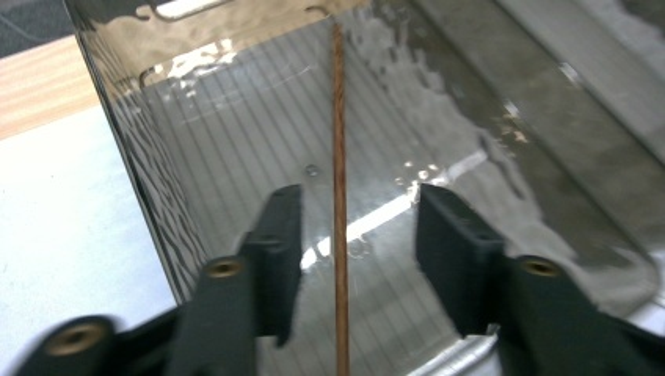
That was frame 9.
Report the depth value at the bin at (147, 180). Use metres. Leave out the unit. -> 0.141
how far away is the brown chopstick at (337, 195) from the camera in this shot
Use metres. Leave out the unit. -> 0.207
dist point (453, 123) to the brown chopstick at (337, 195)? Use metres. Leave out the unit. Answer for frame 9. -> 0.095
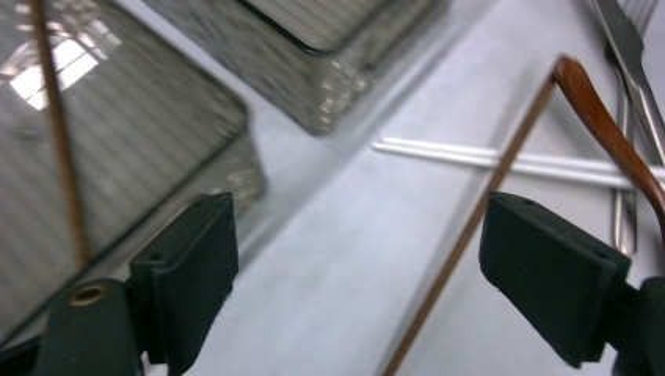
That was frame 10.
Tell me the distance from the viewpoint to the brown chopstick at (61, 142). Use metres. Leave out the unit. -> 0.200
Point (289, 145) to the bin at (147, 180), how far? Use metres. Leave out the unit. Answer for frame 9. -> 0.096
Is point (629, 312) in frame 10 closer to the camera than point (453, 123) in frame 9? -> yes
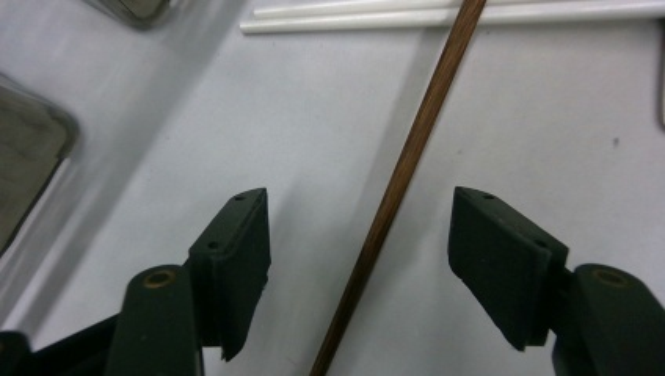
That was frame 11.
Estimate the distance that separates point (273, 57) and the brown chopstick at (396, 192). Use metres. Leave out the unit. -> 0.065
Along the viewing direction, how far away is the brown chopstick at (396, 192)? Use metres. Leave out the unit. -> 0.119
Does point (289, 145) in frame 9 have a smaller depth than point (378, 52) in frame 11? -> no
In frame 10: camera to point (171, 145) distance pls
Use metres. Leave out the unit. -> 0.202
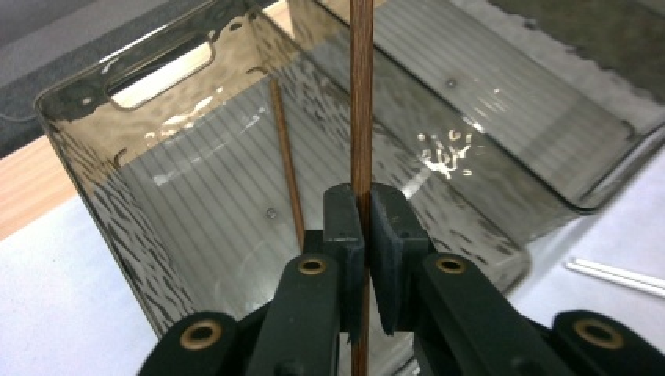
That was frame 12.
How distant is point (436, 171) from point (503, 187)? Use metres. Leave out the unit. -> 0.057
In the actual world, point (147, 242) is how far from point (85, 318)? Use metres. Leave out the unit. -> 0.070
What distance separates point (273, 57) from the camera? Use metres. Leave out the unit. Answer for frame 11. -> 0.122
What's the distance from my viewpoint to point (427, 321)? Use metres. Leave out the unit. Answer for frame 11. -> 0.117
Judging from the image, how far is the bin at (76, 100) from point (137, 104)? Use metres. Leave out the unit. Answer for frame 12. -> 0.040
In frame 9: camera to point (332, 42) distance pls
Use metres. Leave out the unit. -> 0.251
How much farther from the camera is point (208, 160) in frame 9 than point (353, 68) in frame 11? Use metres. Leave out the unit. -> 0.092
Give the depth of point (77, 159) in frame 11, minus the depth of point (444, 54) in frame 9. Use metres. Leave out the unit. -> -0.131
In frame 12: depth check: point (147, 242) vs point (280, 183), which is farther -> point (280, 183)
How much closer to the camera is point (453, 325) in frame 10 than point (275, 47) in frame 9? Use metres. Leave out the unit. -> 0.068
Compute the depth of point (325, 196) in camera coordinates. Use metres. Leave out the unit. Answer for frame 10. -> 0.199
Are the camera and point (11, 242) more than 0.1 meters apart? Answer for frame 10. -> yes
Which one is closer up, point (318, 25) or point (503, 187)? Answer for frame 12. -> point (503, 187)
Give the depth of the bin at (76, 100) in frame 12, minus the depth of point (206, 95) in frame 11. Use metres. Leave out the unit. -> 0.107
